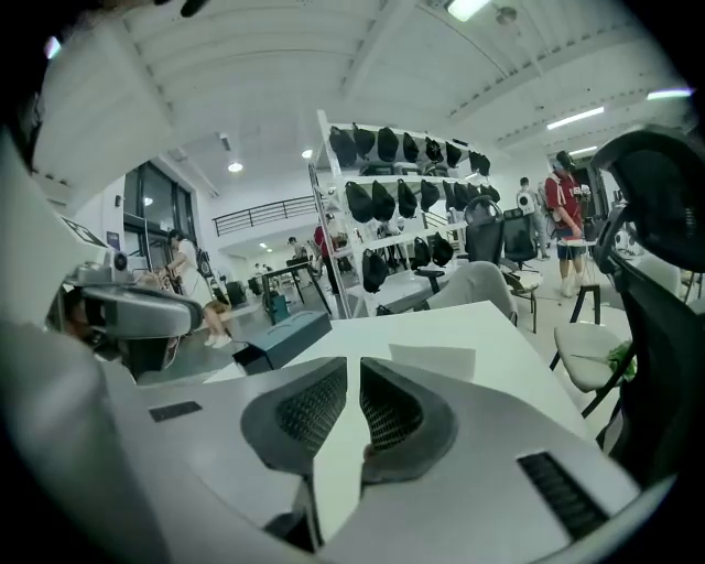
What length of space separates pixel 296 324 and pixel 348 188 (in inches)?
31.79

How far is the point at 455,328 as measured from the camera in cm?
38.6

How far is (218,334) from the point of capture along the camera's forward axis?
1850 mm

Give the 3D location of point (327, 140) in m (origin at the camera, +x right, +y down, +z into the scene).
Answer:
(-0.168, -0.873, 0.888)

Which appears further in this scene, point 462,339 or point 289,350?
point 289,350

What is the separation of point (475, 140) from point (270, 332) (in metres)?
4.546

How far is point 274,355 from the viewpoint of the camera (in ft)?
1.280

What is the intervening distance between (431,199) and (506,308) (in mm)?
882

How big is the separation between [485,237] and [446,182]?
68.4cm

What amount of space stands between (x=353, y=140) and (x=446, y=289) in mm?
1102

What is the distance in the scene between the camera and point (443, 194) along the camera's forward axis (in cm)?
127.1

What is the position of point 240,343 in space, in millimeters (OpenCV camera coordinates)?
(-1492, 875, 1870)

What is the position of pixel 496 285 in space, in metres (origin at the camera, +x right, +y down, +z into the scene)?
(0.741, 0.047, 0.715)

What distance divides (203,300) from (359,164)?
2436mm

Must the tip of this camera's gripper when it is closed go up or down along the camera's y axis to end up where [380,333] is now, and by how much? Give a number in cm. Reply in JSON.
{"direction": "down", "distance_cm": 11.5}

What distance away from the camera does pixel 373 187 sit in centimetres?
97.7

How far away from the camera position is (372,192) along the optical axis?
985mm

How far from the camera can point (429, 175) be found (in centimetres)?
141.8

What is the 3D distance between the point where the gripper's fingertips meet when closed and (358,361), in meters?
0.299

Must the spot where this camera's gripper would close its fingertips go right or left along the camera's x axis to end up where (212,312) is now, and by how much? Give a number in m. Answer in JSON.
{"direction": "left", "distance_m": 1.926}

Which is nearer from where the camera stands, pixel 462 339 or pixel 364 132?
pixel 462 339

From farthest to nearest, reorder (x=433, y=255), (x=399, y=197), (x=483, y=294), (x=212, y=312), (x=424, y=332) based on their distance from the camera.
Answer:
(x=212, y=312), (x=433, y=255), (x=399, y=197), (x=483, y=294), (x=424, y=332)

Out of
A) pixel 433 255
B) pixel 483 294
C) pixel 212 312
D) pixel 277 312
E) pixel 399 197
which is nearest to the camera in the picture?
pixel 483 294

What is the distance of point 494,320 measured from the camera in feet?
1.164

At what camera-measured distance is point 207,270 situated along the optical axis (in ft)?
5.860

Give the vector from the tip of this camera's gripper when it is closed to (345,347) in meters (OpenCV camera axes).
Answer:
(-0.017, 0.144, 0.337)

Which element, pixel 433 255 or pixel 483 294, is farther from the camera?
pixel 433 255
